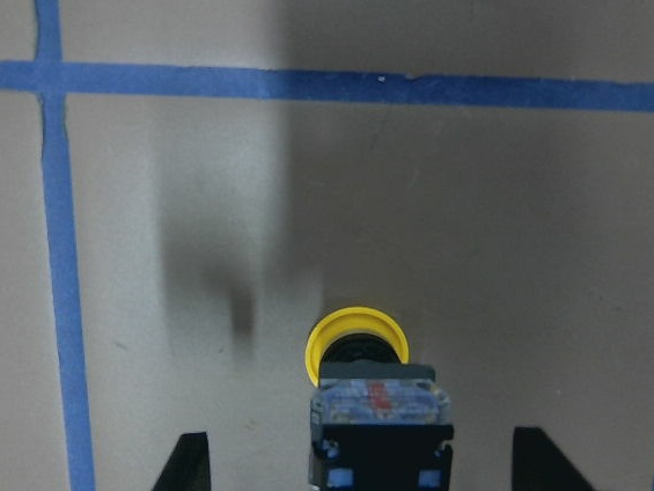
point 392,322 z-depth (cm) = 20.9
proximity winner point 145,176 vs point 382,420 = point 382,420
point 509,244 distance from viewpoint (cm) = 20.4
